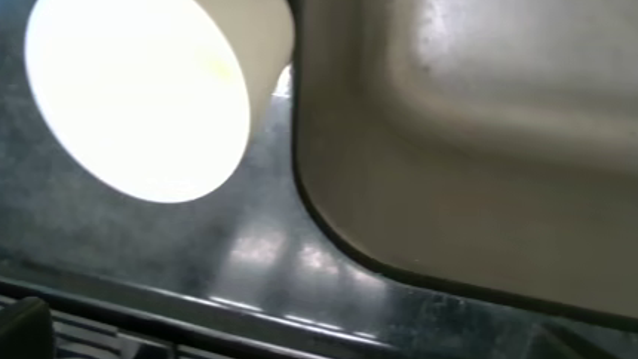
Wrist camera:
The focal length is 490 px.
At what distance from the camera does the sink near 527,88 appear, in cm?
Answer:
About 35.6 cm
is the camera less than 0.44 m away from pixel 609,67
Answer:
Yes
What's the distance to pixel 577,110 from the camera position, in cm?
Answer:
About 36.0 cm
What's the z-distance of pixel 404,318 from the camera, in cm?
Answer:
About 29.7 cm
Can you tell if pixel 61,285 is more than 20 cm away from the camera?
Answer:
Yes
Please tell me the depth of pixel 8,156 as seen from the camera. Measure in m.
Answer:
About 0.299 m
